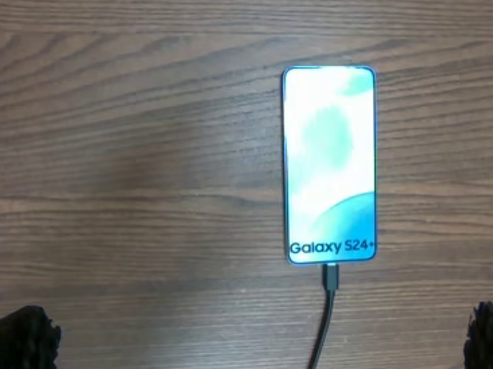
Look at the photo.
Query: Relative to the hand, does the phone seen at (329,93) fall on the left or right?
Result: right
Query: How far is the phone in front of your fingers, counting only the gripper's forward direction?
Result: approx. 26.9 centimeters
